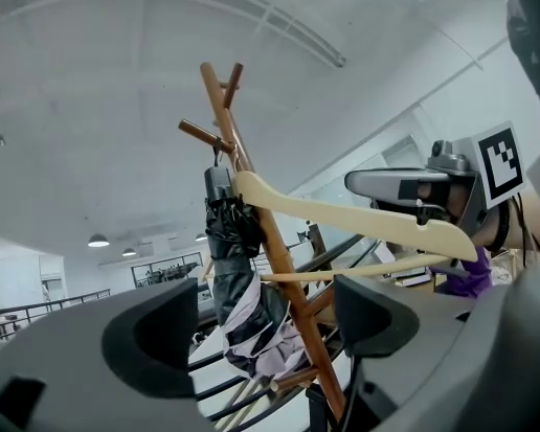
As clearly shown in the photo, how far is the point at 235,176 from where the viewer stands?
22.6cm

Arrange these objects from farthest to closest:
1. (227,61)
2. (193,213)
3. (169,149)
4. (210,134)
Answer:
(193,213)
(169,149)
(227,61)
(210,134)

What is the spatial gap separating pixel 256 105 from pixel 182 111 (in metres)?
1.334

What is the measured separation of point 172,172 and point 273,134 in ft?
8.594

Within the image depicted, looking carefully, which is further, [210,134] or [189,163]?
[189,163]

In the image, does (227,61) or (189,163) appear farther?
(189,163)

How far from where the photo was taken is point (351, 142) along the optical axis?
235.5cm

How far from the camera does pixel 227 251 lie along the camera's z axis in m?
0.185

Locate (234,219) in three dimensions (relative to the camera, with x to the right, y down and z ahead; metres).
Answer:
(-0.044, 0.004, 0.195)

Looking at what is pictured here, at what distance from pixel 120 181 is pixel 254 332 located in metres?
4.422

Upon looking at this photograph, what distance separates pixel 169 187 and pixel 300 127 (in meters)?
3.645

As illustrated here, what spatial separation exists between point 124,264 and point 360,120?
811.7 centimetres

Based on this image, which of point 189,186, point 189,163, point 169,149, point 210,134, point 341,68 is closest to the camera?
point 210,134

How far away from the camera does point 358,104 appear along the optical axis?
199.8 cm

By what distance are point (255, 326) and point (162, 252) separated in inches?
272.23

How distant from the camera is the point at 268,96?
7.779 ft

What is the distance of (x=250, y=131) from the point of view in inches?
122.85

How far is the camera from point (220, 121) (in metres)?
0.258

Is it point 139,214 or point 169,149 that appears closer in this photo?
point 169,149

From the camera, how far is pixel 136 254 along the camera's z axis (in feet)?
16.097

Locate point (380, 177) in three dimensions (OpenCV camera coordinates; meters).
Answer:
(0.107, -0.036, 0.133)

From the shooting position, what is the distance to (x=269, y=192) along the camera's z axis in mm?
183

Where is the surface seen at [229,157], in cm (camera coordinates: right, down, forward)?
(-6.7, -9.8, 24.7)
